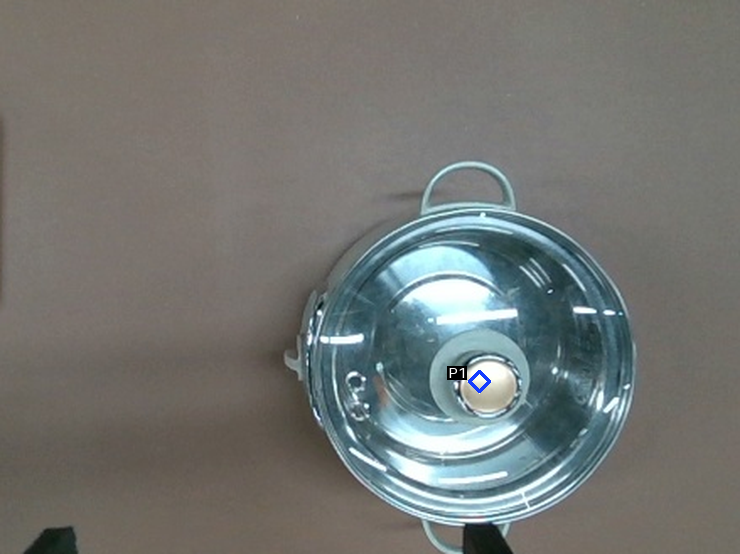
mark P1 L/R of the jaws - right
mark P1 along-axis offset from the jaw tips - 27.9 cm
